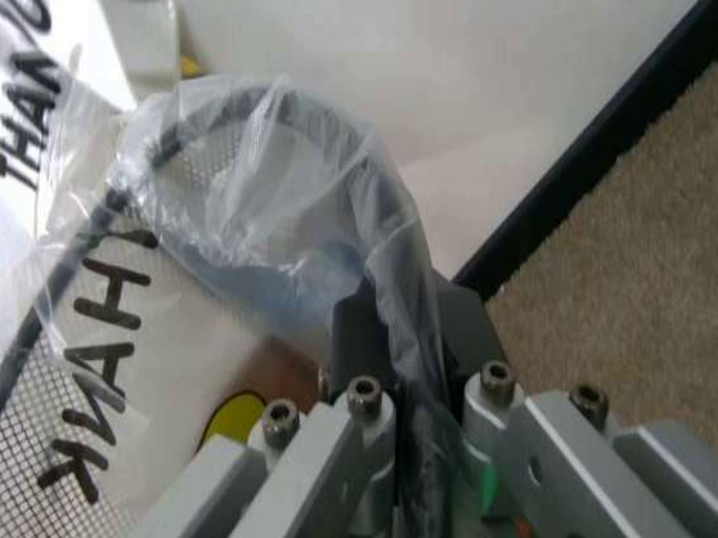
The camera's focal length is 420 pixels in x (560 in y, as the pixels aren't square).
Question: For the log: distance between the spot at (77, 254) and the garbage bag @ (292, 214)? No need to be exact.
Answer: 114 mm

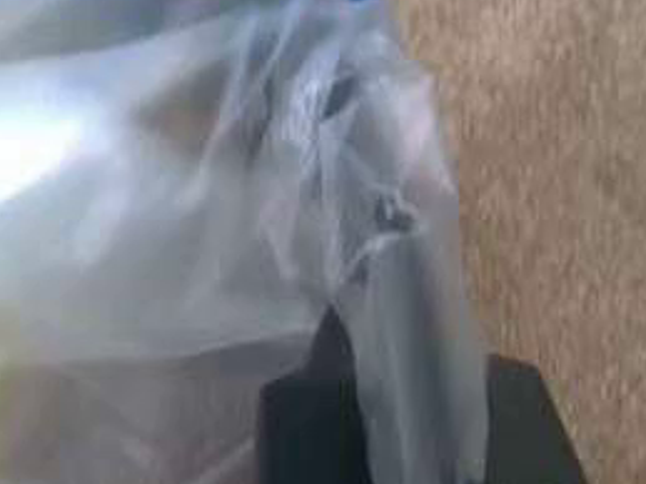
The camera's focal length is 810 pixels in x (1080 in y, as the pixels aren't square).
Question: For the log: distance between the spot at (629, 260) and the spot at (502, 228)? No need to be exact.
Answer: 59 mm

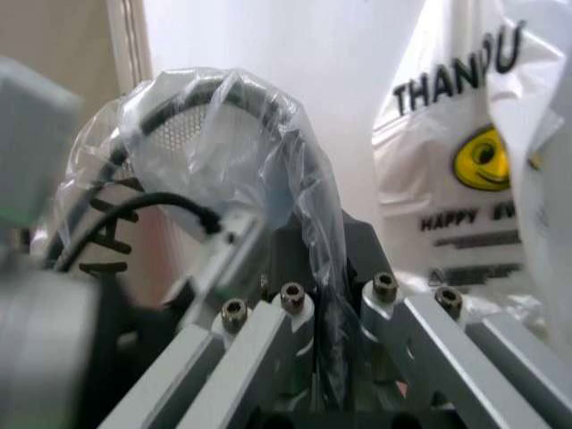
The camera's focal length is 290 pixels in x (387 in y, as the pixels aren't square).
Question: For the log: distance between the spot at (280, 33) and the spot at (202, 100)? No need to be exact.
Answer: 456 mm

